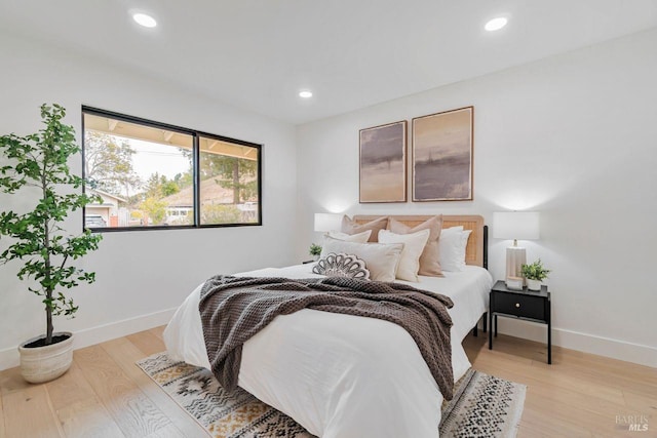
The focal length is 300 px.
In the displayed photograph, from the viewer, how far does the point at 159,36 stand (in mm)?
2342

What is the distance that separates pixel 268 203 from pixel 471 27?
3.11 meters

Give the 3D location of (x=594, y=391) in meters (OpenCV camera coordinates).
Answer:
(1.77, 1.15, 1.98)

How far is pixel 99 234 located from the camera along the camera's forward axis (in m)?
2.61

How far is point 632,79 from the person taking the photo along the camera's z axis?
7.72ft

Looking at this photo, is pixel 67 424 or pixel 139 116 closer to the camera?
pixel 67 424

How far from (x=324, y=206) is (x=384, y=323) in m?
3.03

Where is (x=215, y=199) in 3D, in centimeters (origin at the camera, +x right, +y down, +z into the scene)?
(-144, -25, 379)

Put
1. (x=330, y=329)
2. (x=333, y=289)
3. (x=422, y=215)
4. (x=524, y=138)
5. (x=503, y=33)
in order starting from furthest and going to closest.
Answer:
(x=422, y=215)
(x=524, y=138)
(x=503, y=33)
(x=333, y=289)
(x=330, y=329)

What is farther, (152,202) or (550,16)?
(152,202)

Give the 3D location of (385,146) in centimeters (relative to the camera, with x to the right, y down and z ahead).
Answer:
(71, -90, 370)

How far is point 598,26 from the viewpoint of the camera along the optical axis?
2232 mm

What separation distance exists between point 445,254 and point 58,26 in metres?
3.64

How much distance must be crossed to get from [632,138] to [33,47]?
4851mm

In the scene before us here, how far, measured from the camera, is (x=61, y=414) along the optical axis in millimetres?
1779

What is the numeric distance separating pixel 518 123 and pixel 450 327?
7.17ft

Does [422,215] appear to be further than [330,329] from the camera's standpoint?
Yes

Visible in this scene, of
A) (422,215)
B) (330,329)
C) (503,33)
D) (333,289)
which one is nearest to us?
(330,329)

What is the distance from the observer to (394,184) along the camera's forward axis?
3.64 meters

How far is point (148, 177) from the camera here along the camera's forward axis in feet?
10.5

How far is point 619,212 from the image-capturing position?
94.8 inches

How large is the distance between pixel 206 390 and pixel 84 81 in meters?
2.82

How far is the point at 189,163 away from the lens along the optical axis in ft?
11.6
